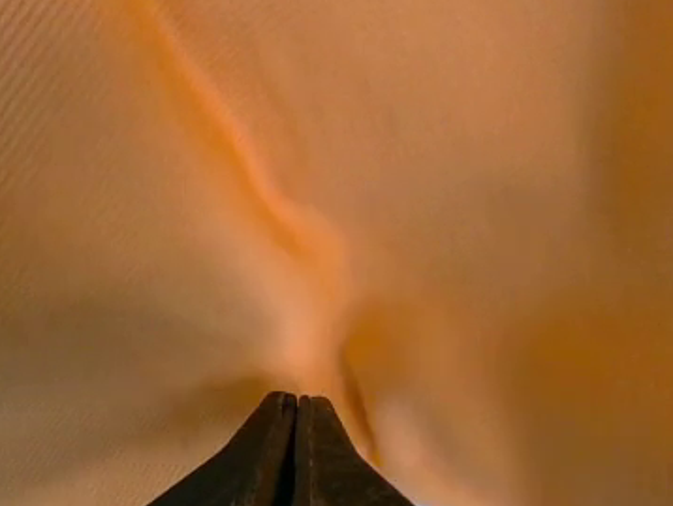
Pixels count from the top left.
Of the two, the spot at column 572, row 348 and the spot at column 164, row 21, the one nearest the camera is the spot at column 164, row 21.
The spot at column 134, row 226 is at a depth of 12.7 centimetres.
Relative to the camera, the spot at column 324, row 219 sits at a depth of 14.6 centimetres.
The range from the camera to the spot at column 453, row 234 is 15.0 centimetres.
